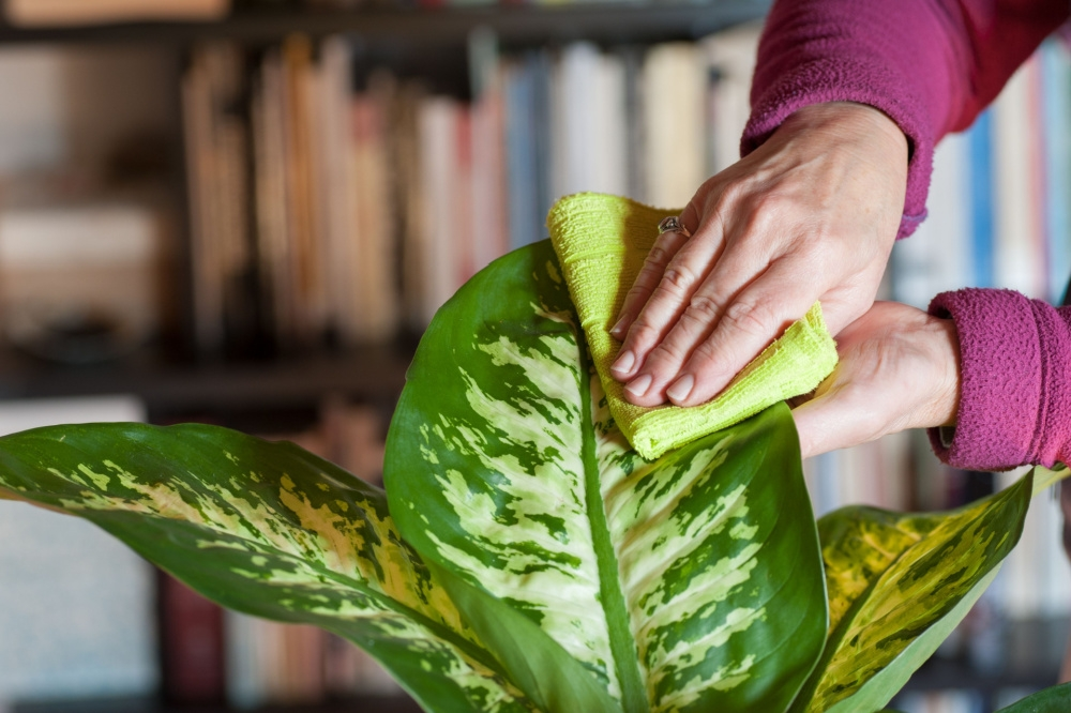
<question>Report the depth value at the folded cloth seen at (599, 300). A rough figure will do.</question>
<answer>74 cm</answer>
